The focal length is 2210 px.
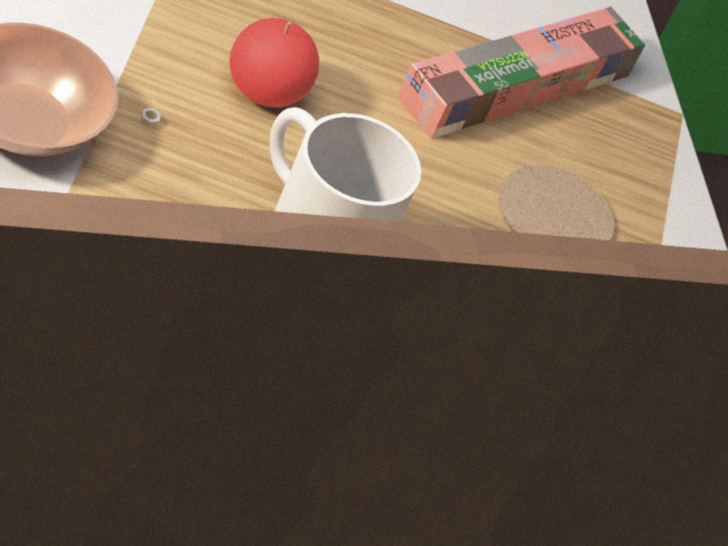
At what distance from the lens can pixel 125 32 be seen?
1.635 m

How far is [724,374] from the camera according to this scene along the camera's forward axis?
102.4cm

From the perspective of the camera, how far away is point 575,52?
1.716 metres

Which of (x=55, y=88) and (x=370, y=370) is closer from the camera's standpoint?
(x=370, y=370)

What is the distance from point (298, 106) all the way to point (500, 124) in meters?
0.163

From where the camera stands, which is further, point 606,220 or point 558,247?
point 606,220

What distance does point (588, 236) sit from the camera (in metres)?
1.636

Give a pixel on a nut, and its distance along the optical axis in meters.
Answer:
[152, 115], 1.584 meters

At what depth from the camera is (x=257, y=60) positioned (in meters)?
1.585

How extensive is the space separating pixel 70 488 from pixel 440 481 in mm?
177

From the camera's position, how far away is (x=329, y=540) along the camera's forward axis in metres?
1.086

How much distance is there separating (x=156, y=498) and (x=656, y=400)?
0.782 ft

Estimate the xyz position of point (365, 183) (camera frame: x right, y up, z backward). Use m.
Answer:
(0.001, 0.063, -1.554)

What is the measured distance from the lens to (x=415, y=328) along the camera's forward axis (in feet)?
3.152

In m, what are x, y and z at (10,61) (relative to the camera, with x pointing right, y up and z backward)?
(-0.250, 0.149, -1.561)

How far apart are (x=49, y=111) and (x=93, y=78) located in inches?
1.51

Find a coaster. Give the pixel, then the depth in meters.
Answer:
(553, 204), 1.647 meters

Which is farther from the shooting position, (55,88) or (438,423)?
(55,88)

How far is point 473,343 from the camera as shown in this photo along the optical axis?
976mm
